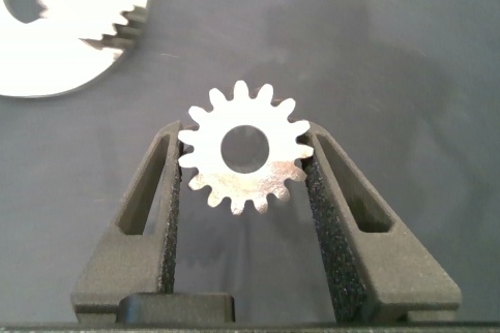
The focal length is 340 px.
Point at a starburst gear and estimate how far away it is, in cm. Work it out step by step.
Pixel: (243, 111)
Edge pixels: (209, 185), (290, 99)
Apparent size = √((290 − 209)² + (185 − 99)²) = 118 px
Physical size ≈ 3.6 cm
Depth = focal length × physical size ÷ apparent size = 340 × 3.6 ÷ 118 = 10.4 cm
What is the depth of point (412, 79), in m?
0.194
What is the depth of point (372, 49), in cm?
19.6
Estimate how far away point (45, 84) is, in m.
0.199
